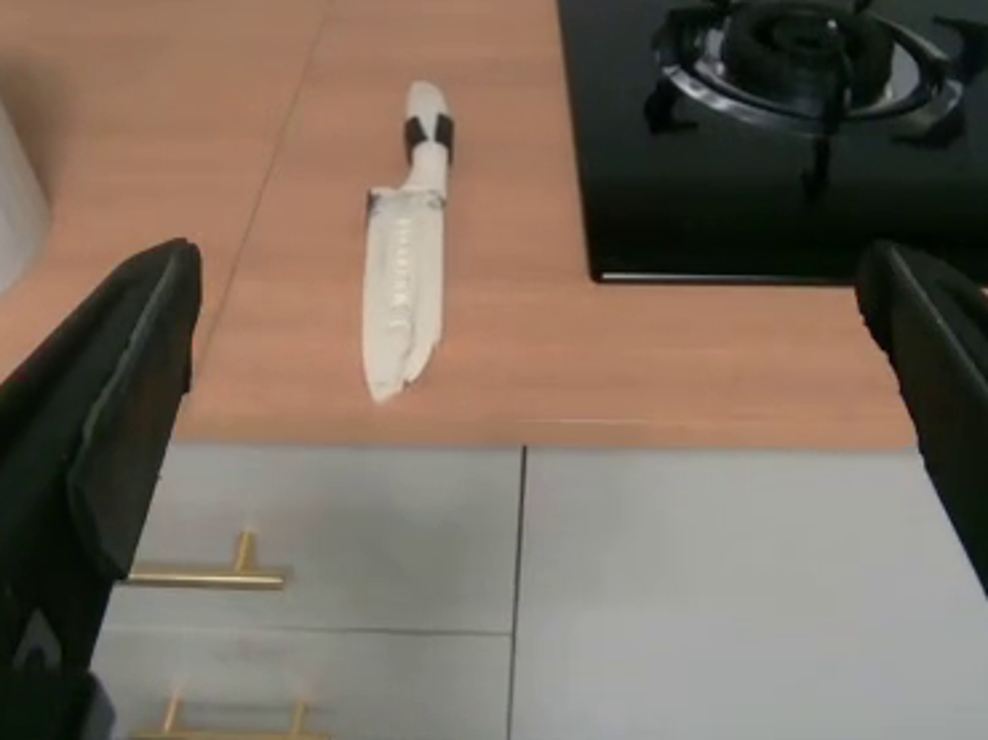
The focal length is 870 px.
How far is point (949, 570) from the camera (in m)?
0.487
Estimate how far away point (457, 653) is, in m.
0.589
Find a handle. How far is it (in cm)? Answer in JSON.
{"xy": [241, 578], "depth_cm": 47.5}
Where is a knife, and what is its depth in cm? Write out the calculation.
Location: (407, 209)
Endpoints: (366, 239), (441, 244)
Apparent size = √((441 - 366)² + (244 - 239)²) = 75 px
Actual size ≈ 4.0 cm
Depth = focal length × actual size / apparent size = 870 × 4.0 / 75 = 46.4 cm
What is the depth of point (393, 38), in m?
0.652
